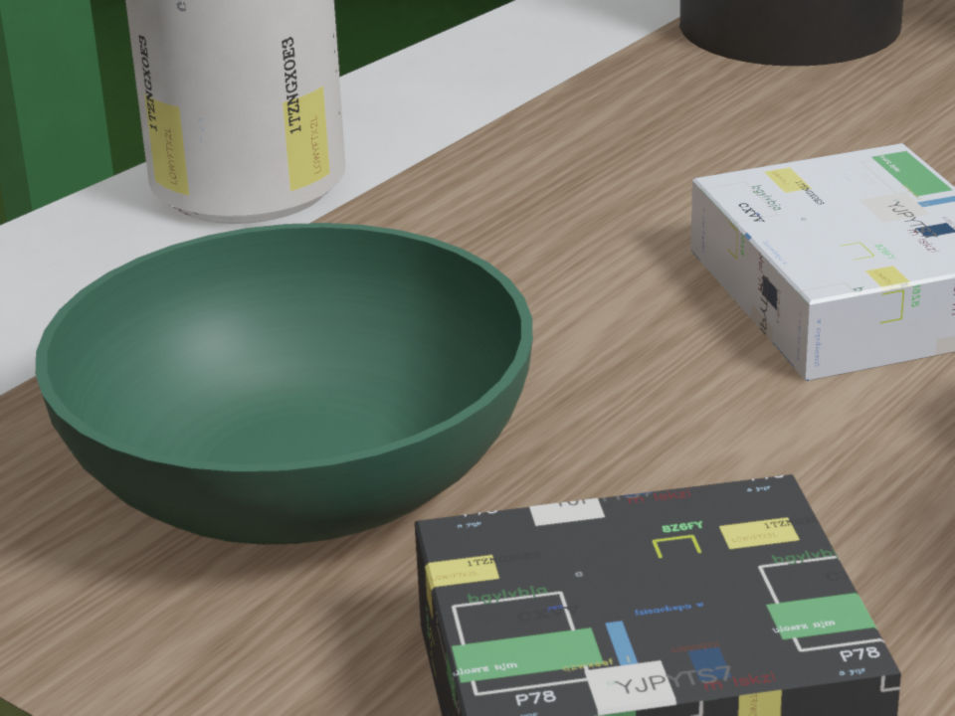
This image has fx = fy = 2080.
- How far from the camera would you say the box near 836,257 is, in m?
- Approximately 0.602 meters.
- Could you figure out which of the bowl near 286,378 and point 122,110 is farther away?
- Point 122,110.
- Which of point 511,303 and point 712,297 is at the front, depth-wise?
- Point 511,303.
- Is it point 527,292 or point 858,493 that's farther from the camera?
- Point 527,292.
